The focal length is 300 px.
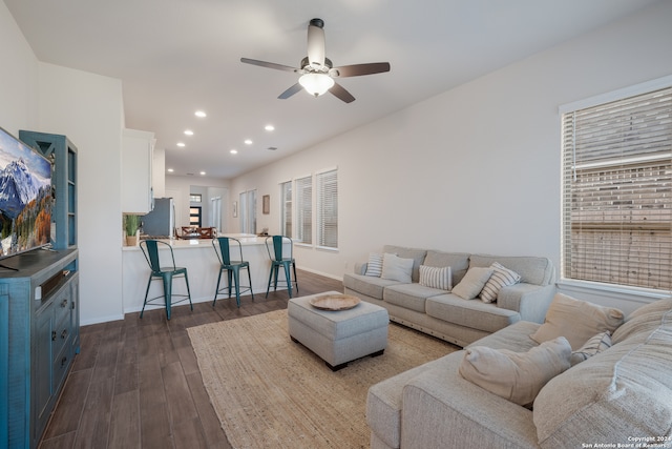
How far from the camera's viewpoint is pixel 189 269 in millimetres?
4480

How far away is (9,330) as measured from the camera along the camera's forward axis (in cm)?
146

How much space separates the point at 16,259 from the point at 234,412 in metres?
1.77

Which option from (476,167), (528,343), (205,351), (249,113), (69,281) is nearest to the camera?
(528,343)

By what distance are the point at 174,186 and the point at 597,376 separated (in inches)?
477

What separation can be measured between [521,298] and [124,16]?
13.8ft

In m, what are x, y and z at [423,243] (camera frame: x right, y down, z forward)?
(1.28, 0.28, 4.35)

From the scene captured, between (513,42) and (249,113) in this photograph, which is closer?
(513,42)

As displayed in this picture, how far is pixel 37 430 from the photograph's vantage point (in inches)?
63.4

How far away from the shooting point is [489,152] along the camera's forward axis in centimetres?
356

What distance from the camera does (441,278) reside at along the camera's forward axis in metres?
3.52

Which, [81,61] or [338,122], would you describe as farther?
[338,122]

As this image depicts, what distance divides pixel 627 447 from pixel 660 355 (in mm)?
406

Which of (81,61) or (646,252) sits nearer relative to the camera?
(646,252)

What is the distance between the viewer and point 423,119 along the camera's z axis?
432 centimetres

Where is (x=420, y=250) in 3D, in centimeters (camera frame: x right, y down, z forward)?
(117, 36, 413)

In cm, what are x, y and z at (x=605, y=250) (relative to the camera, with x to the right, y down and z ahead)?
(248, 24, 274)

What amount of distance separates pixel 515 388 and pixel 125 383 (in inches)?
106

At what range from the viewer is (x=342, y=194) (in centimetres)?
595

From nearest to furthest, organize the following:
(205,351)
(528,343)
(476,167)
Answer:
(528,343) → (205,351) → (476,167)

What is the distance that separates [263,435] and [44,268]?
159 centimetres

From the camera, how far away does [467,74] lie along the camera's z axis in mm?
3553

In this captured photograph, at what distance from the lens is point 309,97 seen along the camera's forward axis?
4152 mm
